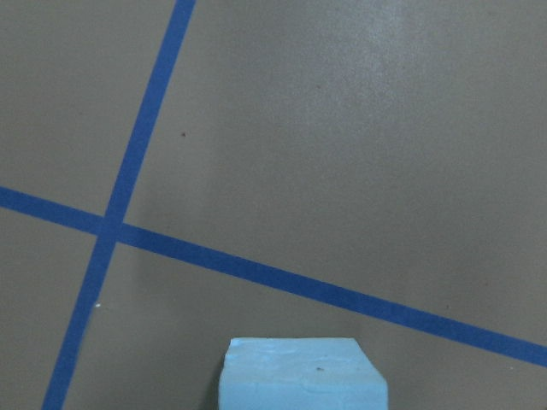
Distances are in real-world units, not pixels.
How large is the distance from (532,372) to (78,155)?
252 millimetres

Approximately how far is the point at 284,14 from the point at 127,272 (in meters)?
0.154

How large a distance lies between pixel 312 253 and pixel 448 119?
97 millimetres

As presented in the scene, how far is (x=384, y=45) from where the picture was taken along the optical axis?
0.663ft

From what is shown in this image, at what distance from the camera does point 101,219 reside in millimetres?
198

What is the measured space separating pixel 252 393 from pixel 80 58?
0.179 metres

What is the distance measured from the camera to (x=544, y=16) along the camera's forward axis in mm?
203

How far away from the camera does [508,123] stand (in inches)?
7.91

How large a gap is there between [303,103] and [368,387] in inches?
5.22

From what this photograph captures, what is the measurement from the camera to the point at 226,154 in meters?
0.200

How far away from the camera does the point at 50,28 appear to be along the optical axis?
202mm

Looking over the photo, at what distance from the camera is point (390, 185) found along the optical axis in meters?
0.199

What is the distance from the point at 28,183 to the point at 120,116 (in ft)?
0.187

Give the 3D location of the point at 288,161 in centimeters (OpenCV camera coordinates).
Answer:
(0.7, -2.2, 20.0)

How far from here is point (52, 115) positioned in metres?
0.200

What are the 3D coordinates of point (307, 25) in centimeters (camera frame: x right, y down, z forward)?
(1.7, -9.2, 20.3)

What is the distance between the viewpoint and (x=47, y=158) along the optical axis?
0.199 metres

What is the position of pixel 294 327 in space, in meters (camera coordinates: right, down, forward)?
(0.010, 0.062, 0.196)
